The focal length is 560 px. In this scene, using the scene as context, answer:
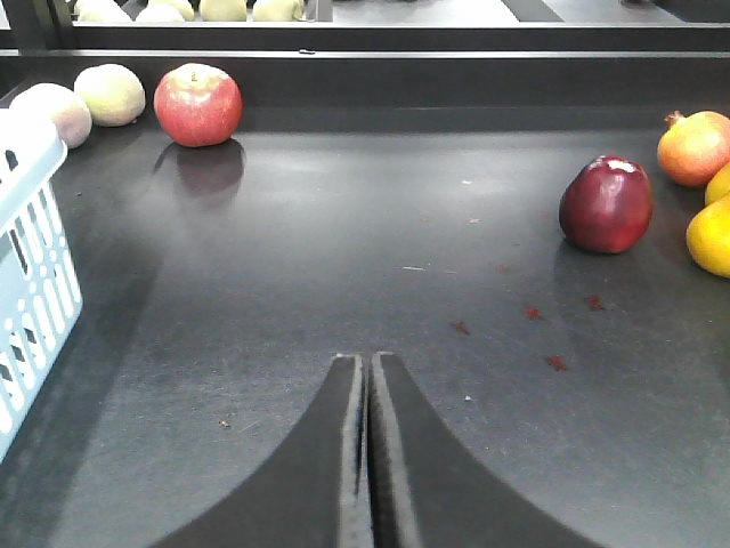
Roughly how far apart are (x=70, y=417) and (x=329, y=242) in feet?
0.861

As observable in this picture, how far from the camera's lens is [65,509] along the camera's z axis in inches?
13.00

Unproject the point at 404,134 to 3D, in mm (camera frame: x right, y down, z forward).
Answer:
(53, -159, 746)

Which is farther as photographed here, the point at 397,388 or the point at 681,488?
the point at 681,488

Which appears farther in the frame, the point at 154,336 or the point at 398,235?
the point at 398,235

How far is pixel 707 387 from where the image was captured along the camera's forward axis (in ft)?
1.350

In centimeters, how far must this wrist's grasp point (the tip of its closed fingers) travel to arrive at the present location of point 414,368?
30.8

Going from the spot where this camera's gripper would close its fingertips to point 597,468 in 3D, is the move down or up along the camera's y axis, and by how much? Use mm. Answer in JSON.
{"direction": "down", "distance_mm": 105}

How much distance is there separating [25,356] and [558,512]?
13.56 inches

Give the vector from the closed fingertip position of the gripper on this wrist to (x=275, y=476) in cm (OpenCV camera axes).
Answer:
(-1.1, -0.1, -4.7)

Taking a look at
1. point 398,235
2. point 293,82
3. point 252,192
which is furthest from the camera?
point 293,82

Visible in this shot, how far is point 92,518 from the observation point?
0.326m

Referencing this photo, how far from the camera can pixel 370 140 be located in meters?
0.729

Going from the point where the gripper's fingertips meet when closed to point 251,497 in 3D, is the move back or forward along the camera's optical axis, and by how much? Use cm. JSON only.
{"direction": "back", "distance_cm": 5.3}

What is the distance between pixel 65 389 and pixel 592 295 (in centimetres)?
42.0

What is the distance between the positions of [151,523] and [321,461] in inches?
11.82

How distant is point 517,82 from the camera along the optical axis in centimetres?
80.0

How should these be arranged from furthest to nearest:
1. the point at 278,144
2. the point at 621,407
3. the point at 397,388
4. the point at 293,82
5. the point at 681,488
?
the point at 293,82, the point at 278,144, the point at 621,407, the point at 681,488, the point at 397,388

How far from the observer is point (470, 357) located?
1.412 ft

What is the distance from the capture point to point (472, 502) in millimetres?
68

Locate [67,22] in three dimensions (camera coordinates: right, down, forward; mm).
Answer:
(-427, -335, 825)

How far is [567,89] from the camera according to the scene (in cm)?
80.8

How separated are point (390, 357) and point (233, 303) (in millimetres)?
383

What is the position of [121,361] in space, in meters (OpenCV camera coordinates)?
(-0.180, 0.079, 0.422)

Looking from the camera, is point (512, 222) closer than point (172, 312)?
No

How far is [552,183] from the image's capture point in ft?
2.118

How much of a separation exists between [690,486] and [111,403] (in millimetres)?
378
